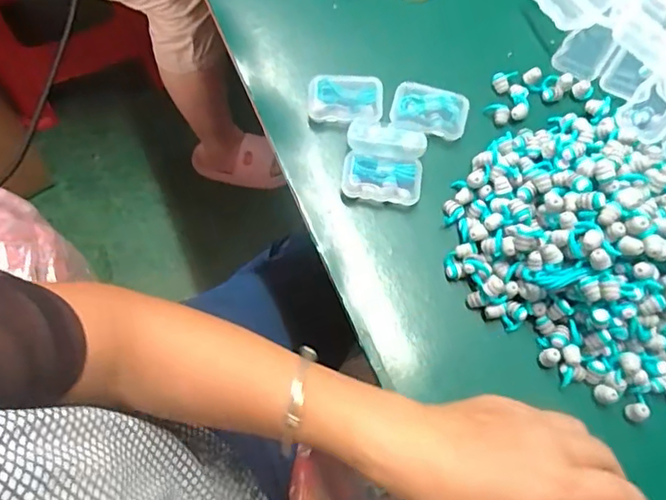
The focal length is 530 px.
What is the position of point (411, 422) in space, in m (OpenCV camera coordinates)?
(0.042, 0.092, 0.287)

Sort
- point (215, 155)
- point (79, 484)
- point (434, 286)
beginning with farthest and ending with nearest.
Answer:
1. point (215, 155)
2. point (434, 286)
3. point (79, 484)

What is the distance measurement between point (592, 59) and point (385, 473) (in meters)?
0.351

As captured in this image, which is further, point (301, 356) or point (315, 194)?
point (315, 194)

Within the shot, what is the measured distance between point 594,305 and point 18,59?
1282mm

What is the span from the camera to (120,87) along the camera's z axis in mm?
1182

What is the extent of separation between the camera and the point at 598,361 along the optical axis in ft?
1.138

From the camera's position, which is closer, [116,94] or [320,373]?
[320,373]

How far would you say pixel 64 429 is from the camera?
0.277 m

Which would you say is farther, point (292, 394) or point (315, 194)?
point (315, 194)

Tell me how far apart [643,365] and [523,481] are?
5.35 inches

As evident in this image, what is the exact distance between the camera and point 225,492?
395 millimetres

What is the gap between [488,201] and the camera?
374 mm

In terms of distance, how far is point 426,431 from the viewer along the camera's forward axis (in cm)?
28.3

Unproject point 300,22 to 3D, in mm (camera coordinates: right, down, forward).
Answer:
(-27, -185, 434)

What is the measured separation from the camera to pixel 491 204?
37.0 cm

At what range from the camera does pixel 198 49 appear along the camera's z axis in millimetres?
853

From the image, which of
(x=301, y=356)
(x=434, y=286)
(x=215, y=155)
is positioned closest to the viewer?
(x=301, y=356)

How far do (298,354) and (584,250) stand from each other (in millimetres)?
184

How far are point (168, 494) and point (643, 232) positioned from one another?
1.093ft

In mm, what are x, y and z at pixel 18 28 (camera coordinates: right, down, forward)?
(-678, -477, 1129)

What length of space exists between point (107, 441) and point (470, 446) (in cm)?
20.4

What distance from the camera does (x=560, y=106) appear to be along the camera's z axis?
420 mm
